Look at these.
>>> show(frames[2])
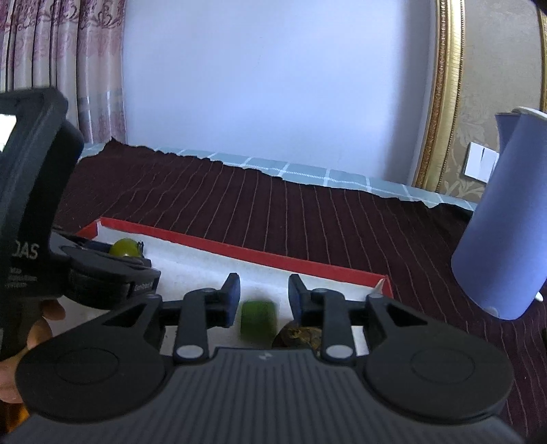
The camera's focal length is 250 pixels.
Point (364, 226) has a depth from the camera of 34.2 centimetres.
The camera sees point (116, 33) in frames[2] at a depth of 78.9 centimetres.
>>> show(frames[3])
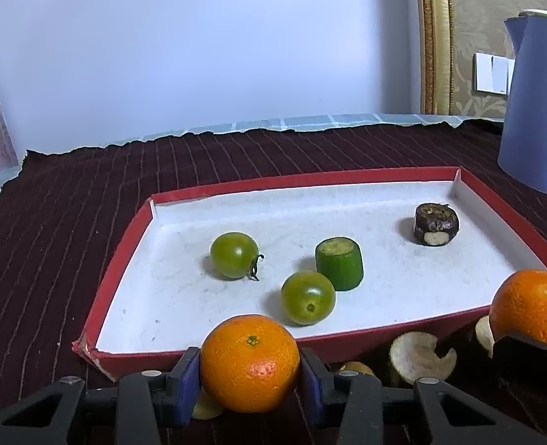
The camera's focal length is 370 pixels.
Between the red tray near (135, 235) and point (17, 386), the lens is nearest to point (17, 386).
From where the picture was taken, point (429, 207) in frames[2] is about 42.4 centimetres away.
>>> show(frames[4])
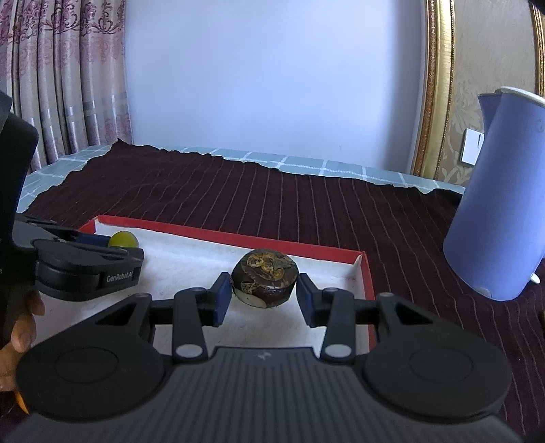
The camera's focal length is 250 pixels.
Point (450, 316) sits 18.4 centimetres from the camera.
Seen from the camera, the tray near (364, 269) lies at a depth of 20.9 centimetres.
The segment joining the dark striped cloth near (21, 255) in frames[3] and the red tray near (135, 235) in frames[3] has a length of 16.2 centimetres.
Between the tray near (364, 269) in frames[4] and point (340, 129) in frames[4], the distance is 61.6 centimetres.
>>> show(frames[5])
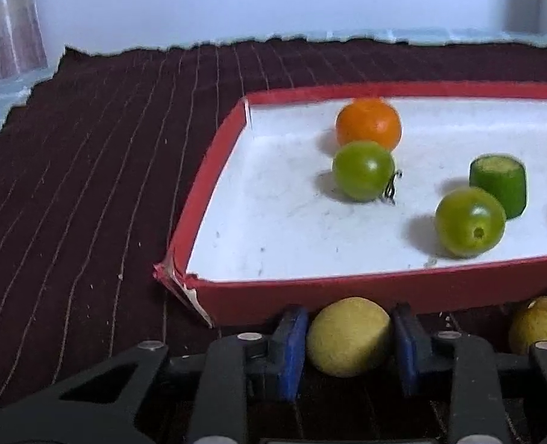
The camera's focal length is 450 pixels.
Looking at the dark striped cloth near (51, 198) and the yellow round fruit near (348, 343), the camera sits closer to the yellow round fruit.
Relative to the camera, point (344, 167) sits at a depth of 24.1 centimetres.
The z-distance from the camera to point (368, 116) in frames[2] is 65.1 centimetres.
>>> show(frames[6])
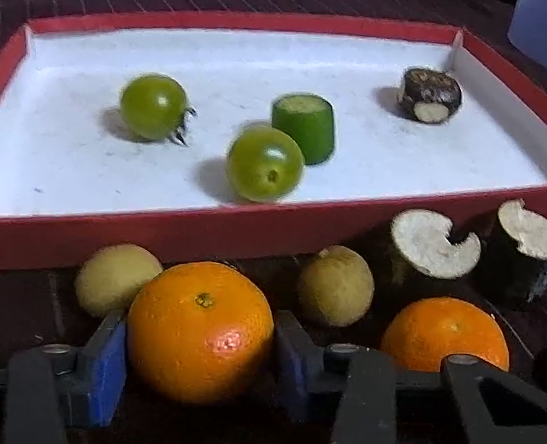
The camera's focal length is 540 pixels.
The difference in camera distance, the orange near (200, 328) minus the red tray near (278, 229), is -7.2 centimetres.
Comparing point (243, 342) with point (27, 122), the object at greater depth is point (27, 122).
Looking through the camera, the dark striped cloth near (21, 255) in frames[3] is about 32.8 centimetres away.
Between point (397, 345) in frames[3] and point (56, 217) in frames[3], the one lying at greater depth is point (56, 217) in frames[3].
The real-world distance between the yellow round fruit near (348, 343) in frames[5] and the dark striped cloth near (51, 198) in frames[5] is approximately 25.5 centimetres.
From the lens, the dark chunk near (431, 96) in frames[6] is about 30.4 centimetres away.
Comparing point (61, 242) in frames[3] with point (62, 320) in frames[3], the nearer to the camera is point (62, 320) in frames[3].
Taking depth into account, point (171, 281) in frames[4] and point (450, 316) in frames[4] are 27.9 centimetres apart.
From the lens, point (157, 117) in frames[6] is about 25.6 centimetres away.
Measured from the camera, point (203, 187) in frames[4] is 42.2 centimetres away.
